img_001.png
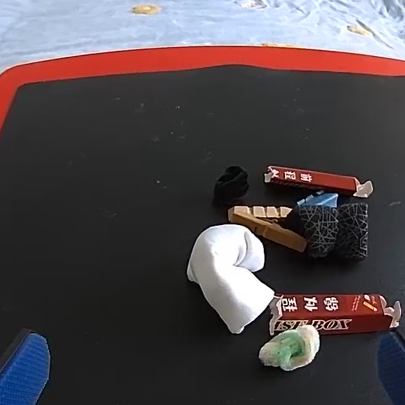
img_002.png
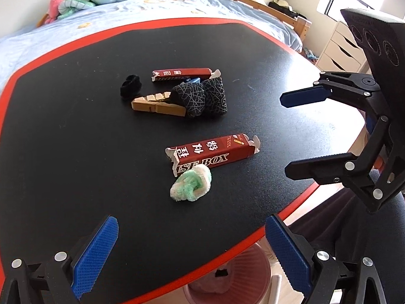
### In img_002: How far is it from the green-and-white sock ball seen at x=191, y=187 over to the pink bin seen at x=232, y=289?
~0.501 m

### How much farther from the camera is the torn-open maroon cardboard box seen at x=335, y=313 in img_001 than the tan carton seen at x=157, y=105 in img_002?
0.051 m

